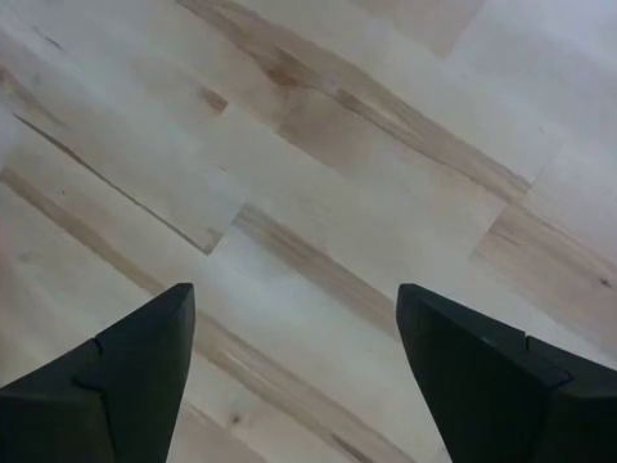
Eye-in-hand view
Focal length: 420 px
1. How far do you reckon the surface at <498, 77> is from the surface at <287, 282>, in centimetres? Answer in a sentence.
Going straight from the surface at <498, 77> to the surface at <287, 282> covers 17.3cm.
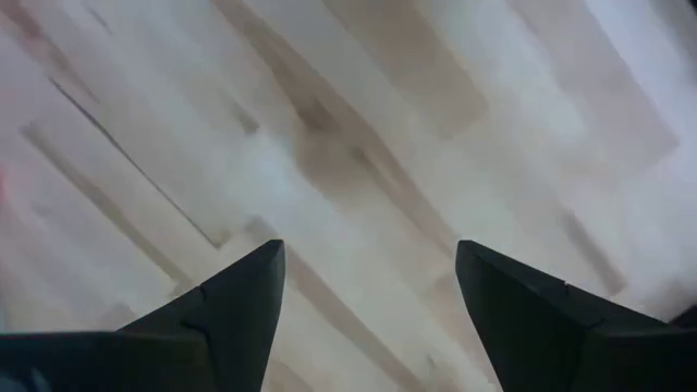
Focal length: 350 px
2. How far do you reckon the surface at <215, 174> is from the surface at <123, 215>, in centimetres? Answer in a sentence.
Going straight from the surface at <215, 174> to the surface at <123, 215> covers 7.7cm.
